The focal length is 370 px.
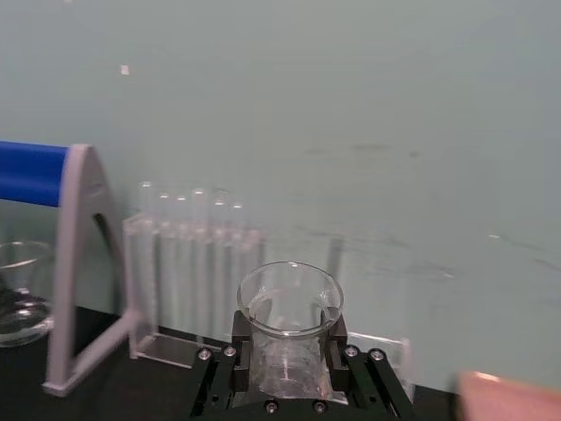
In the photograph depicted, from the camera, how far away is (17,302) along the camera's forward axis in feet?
1.54

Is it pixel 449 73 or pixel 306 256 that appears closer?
pixel 449 73

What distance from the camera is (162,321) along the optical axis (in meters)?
0.54

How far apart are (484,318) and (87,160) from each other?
473 mm

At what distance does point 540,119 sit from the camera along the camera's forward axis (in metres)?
0.35

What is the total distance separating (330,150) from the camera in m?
0.41

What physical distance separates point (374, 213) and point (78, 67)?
0.42m

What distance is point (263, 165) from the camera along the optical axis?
1.444 feet

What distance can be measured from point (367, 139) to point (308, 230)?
0.13 m

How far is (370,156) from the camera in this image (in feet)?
1.32

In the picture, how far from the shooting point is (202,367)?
0.13 meters

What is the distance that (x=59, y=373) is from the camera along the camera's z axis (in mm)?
405

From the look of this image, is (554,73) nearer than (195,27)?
Yes

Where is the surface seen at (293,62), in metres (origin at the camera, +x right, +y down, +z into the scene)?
(0.014, -0.160, 0.399)

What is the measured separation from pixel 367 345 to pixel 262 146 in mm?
267

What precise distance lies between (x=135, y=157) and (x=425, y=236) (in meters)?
0.37

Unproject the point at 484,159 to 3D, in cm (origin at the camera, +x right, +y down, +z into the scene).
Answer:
(20.5, -5.2, 37.5)

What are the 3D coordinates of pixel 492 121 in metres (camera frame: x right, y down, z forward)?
(0.207, -0.087, 0.364)

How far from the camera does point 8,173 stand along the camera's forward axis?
425 millimetres

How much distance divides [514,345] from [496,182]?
18.7 centimetres
